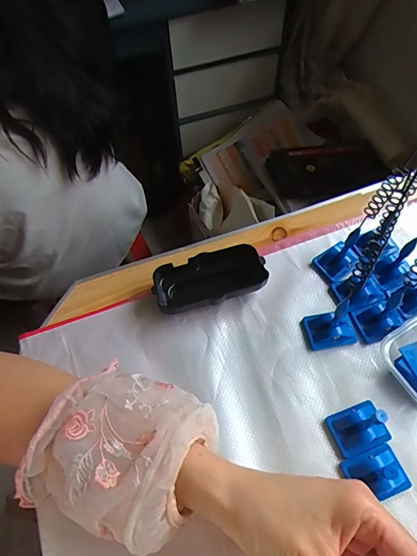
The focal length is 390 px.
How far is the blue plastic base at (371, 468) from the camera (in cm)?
29.9
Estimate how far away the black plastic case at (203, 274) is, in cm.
38.9
